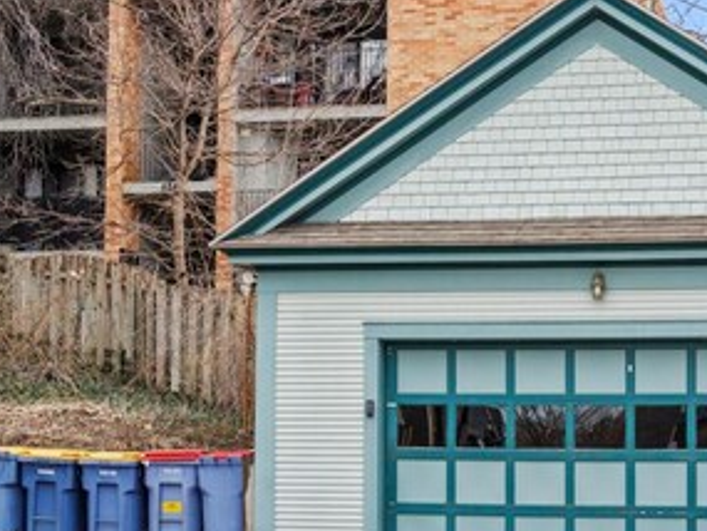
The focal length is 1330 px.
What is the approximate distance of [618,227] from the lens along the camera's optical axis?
13370 millimetres

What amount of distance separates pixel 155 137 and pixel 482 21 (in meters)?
8.18

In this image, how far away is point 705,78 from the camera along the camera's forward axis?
13542 millimetres

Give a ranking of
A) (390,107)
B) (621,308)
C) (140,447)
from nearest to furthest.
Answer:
1. (621,308)
2. (140,447)
3. (390,107)

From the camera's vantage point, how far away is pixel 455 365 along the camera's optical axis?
13.8 m

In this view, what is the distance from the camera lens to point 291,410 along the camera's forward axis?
45.8 feet

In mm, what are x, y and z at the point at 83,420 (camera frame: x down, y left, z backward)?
(2034, 3498, -17834)

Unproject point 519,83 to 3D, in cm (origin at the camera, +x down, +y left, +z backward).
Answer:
(-193, -176, -1416)

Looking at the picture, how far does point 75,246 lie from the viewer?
33634 mm

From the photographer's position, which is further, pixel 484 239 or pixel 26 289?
pixel 26 289

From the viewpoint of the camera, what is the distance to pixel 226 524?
13759 mm

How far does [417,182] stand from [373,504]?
11.3ft

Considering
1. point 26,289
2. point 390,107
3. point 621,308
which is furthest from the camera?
point 390,107

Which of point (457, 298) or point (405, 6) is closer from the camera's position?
point (457, 298)

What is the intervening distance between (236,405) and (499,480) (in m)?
6.76

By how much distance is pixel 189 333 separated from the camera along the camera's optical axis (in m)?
19.8

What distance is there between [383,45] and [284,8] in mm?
4573

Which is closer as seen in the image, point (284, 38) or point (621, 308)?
point (621, 308)

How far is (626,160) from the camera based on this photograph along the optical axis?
45.2 ft

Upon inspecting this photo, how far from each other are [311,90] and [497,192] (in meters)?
17.6

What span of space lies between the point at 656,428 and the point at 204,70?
17786 mm

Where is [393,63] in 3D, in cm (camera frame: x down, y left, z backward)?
(-454, -92, -3052)

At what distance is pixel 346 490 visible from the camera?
13682 millimetres
